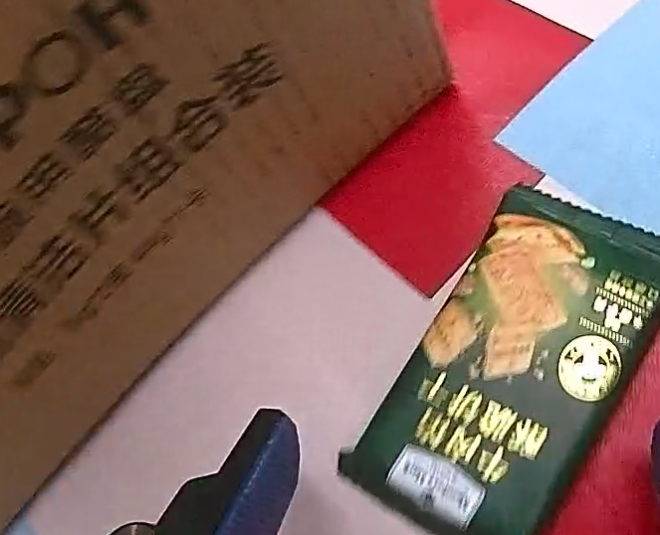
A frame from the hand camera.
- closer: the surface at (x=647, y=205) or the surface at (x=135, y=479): The surface at (x=647, y=205).
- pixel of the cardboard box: (x=35, y=84)
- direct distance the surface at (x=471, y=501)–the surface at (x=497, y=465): 0.9 cm.
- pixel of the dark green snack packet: (x=523, y=382)
